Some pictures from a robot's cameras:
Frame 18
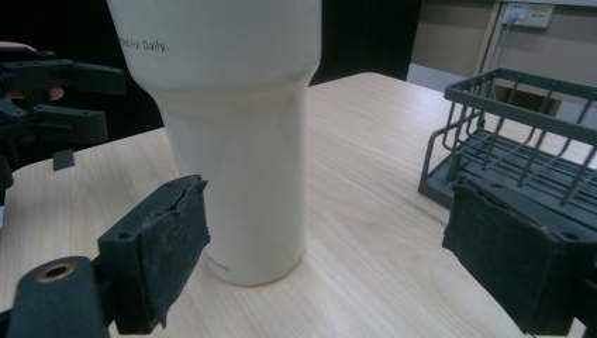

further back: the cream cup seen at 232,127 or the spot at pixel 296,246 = the spot at pixel 296,246
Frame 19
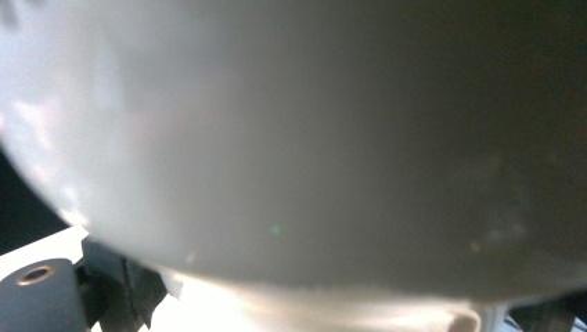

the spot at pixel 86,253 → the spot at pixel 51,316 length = 15 mm
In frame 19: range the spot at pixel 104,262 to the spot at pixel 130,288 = 8 mm
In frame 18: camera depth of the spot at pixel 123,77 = 292 mm
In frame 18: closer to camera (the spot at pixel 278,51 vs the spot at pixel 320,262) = the spot at pixel 278,51
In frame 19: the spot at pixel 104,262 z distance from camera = 64 mm
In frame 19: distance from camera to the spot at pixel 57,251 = 322 mm
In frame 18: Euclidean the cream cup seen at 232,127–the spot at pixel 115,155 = 300 mm
